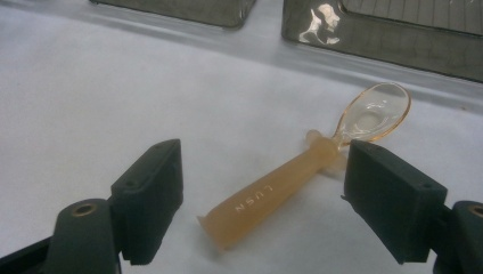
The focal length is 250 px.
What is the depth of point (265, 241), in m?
0.121
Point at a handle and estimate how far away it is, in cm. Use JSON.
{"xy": [231, 219], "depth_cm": 11.1}
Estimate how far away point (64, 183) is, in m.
0.142
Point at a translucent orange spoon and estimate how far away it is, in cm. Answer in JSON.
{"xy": [376, 111], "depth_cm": 15.2}
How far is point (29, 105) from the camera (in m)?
0.170
